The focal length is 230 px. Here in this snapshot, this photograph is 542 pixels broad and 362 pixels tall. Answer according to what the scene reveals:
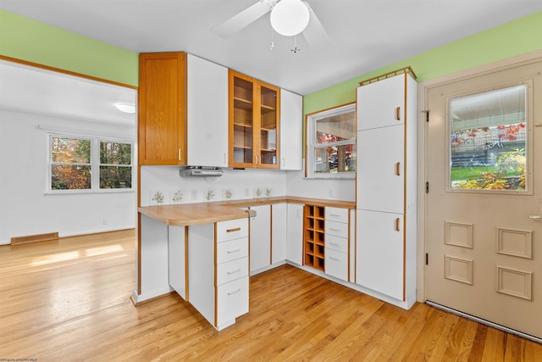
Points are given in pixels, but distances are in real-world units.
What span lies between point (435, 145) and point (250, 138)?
1.91 metres

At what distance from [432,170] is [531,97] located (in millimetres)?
810

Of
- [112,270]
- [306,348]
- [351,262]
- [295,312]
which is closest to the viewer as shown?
[306,348]

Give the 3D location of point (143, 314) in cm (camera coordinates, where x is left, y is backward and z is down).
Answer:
(111, -204, 117)

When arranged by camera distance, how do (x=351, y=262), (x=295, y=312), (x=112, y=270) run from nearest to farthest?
(x=295, y=312), (x=351, y=262), (x=112, y=270)

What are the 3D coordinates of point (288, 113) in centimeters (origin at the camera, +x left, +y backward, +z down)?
(-24, -323, -94)

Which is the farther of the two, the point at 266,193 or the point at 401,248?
the point at 266,193

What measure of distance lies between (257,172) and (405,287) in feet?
7.04

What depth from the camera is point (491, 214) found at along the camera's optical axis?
1.88 m

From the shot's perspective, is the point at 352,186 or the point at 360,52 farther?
the point at 352,186

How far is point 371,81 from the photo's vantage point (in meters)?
2.61

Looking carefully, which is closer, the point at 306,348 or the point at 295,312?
the point at 306,348

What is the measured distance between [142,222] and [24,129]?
158 inches

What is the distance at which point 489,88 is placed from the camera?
1.88 m

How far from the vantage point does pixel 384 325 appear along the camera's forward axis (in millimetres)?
1907

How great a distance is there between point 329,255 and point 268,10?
2356 mm

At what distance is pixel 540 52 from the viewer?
166 cm

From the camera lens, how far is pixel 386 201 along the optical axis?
2.21 metres

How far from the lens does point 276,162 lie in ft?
10.2

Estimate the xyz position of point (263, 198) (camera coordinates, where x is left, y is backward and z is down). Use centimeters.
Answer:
(10, -319, 24)

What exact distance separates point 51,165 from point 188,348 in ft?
16.1

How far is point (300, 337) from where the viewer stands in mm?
1753

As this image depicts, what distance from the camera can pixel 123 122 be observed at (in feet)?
16.4
